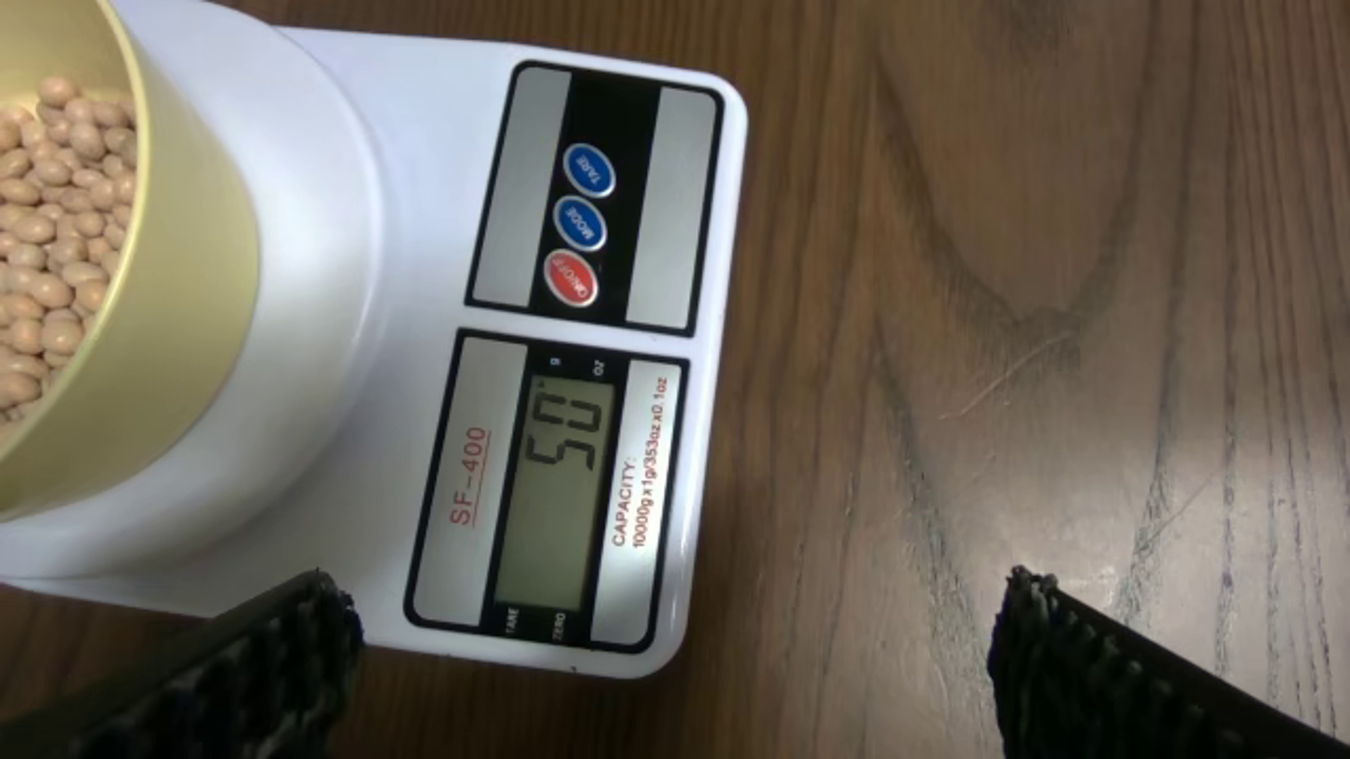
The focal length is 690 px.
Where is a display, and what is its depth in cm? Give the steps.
Location: (564, 433)
Edge pixels: (536, 605), (573, 381)
Apparent size = √((573 − 536)² + (605 − 381)²) = 227 px
True size ≈ 5.1 cm
Distance = focal length × true size / apparent size = 690 × 5.1 / 227 = 15.5 cm
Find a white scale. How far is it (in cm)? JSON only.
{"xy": [444, 450], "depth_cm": 15.8}
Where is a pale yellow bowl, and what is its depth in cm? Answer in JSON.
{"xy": [148, 372], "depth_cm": 11.6}
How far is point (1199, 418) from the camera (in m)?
0.169
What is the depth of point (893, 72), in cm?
19.5
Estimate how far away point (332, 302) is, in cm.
15.4
